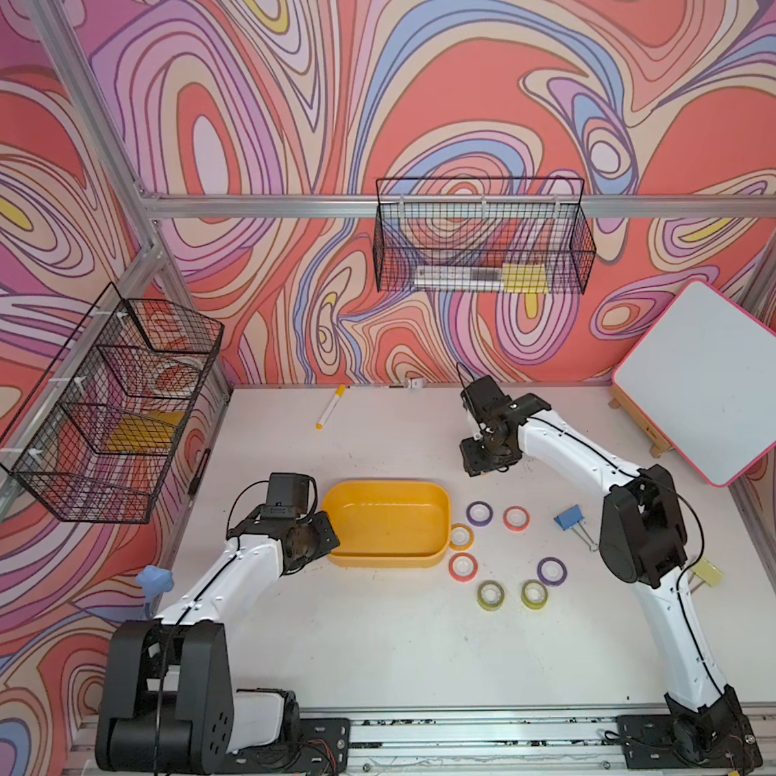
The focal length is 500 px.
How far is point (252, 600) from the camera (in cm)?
56.1
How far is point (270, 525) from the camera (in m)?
0.65
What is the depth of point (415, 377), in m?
1.24
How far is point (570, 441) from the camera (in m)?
0.68
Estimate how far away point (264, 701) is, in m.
0.62
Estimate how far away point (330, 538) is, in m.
0.81
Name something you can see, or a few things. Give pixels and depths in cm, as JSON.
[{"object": "blue cloth", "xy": [155, 581], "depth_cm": 67.0}, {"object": "yellow item in left basket", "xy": [145, 431], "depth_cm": 72.5}]
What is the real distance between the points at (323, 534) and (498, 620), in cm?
33.8
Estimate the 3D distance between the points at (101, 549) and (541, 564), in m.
0.76
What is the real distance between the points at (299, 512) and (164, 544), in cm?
46.1
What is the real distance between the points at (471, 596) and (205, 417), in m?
0.76
